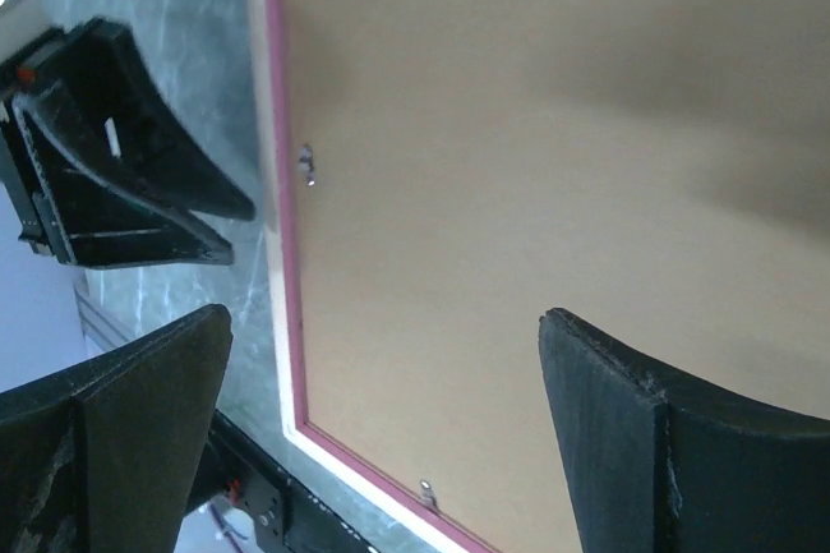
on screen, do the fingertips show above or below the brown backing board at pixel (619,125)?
below
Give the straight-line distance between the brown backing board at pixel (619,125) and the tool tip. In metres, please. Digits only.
0.113
